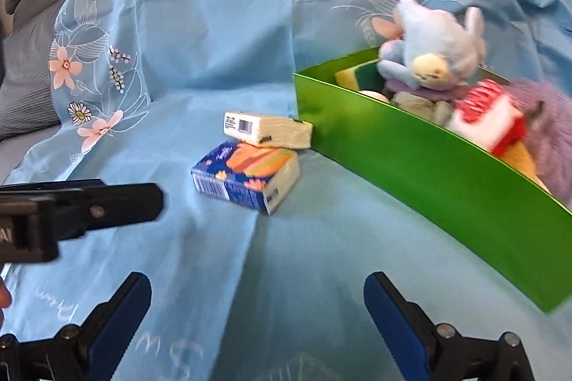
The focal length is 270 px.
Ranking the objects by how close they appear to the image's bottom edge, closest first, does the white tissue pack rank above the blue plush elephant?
yes
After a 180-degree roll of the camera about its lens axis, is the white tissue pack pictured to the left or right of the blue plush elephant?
right
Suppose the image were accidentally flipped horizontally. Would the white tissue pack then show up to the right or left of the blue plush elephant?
right
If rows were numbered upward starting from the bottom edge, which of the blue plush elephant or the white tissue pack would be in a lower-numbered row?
the white tissue pack
